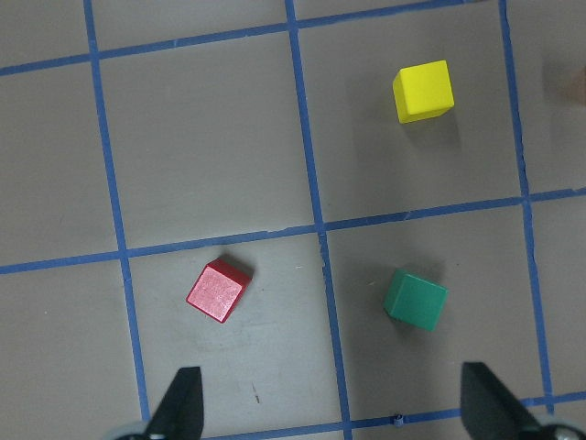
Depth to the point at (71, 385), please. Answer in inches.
approximately 20.3 in

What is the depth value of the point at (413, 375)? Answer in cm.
approximately 50.4 cm

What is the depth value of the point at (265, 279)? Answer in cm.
approximately 50.7 cm

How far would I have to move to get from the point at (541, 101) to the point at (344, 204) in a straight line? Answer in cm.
approximately 25.9 cm

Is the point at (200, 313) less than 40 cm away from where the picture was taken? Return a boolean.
false

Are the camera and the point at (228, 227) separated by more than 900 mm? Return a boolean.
false

